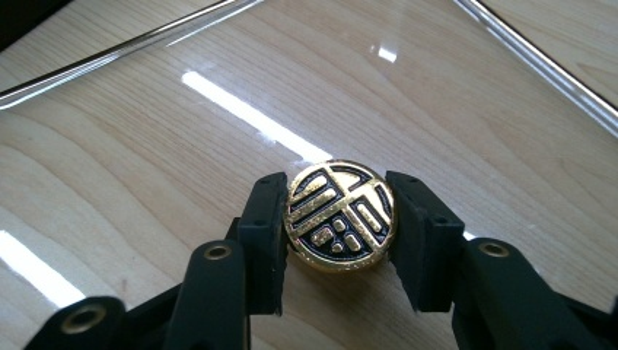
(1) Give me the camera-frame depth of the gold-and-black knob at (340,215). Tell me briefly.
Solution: The camera is 8.5cm from the gold-and-black knob at (340,215).
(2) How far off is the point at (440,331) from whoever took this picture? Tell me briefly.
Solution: That's 10.6cm.
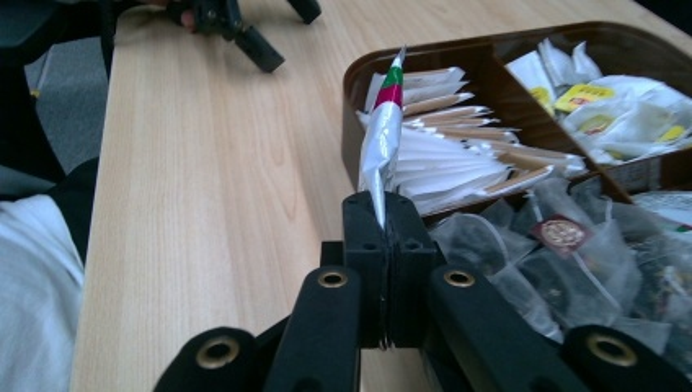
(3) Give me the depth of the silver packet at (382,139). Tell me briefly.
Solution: The camera is 12.3cm from the silver packet at (382,139).
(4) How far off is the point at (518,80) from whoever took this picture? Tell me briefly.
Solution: That's 24.5cm.
